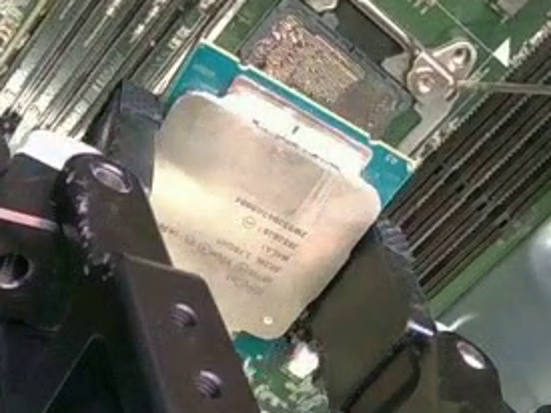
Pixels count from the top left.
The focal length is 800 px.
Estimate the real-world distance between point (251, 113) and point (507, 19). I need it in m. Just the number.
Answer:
0.133
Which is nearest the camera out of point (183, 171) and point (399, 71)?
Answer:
point (183, 171)
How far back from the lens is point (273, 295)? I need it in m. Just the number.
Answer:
0.155
